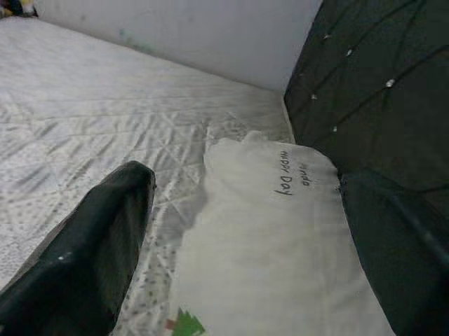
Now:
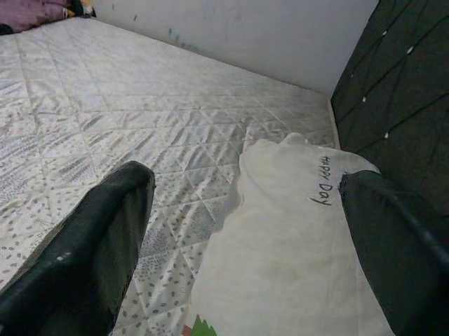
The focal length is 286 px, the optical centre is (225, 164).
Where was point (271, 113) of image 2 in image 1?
[229, 113]
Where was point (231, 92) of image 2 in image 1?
[189, 93]
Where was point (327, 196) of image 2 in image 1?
[288, 187]
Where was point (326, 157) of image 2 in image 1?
[284, 152]
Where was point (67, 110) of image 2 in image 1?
[17, 119]
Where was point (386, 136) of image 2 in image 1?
[334, 129]
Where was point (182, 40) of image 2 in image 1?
[134, 42]
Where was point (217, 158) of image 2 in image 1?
[181, 159]
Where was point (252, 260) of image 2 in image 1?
[226, 251]
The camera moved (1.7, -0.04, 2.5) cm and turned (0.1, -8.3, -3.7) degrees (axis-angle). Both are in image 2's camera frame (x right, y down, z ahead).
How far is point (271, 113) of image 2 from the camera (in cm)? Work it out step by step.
In image 1: (229, 113)
Lens distortion: small
Corrected for the turn = (229, 113) rotated by (-0.1, 8.3, 3.7) degrees = (274, 115)
Parallax in x = 274 - 271 = 3 px, too small to triangulate
Depth by eye ≈ 106.9 cm
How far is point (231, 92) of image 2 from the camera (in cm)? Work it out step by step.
In image 1: (189, 93)
Lens distortion: small
Corrected for the turn = (189, 93) rotated by (-0.1, 8.3, 3.7) degrees = (235, 93)
Parallax in x = 235 - 231 = 4 px, too small to triangulate
Depth by eye ≈ 114.1 cm
